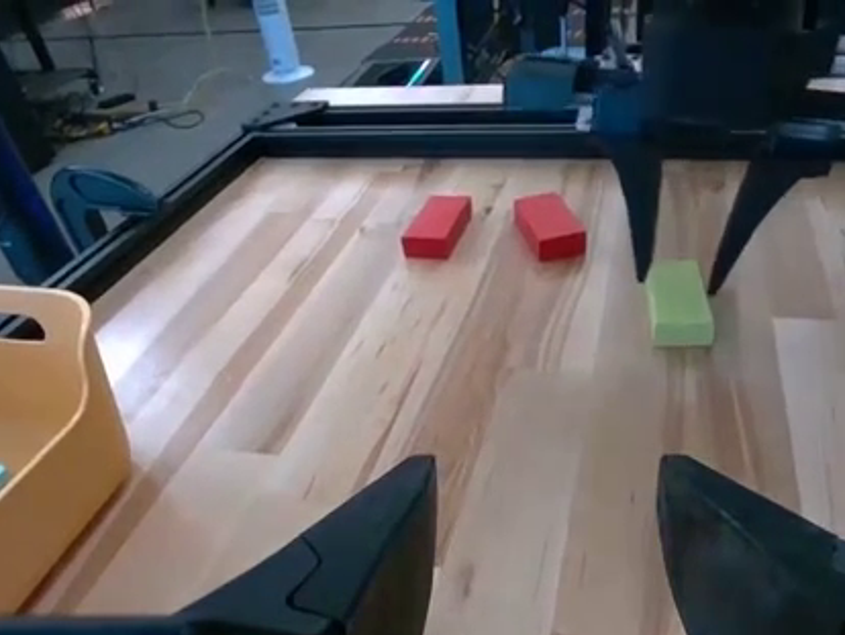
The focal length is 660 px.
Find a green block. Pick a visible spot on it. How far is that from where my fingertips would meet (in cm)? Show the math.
Where the fingertips would meet: pixel (555, 489), depth ≈ 11.0 cm
Green block: pixel (678, 303), depth ≈ 34.1 cm
Forward = object depth - fingertip depth = 34.1 - 11.0 = 23.1 cm
Right of the fingertips ≈ 8.5 cm
Down from the fingertips ≈ -5.5 cm
Total distance = sqrt(forward^2 + right^2 + down^2) = sqrt(23.1^2 + 8.5^2 + (-5.5)^2) = 25.2 cm
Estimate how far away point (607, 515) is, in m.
0.259
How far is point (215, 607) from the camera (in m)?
0.060
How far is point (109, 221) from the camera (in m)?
0.497
